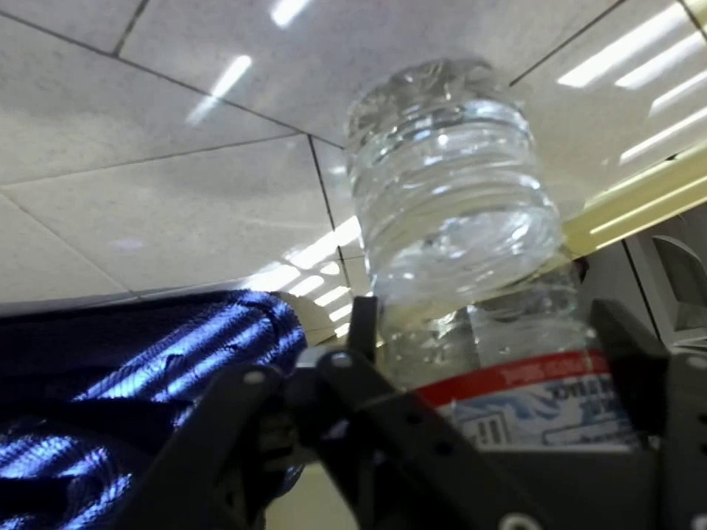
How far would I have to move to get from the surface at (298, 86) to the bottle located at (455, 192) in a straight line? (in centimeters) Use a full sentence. The bottle located at (455, 192) lies at a distance from the surface at (298, 86) of about 6.0 cm.
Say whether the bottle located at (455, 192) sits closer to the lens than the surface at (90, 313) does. Yes
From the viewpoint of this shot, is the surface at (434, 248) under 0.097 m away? No
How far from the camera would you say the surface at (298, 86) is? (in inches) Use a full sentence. The surface at (298, 86) is at a depth of 6.7 in.
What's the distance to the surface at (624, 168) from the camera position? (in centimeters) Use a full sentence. The z-distance from the camera to the surface at (624, 168) is 24.3 cm.
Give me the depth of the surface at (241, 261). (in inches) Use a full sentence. Relative to the camera, the surface at (241, 261) sits at a depth of 10.7 in.
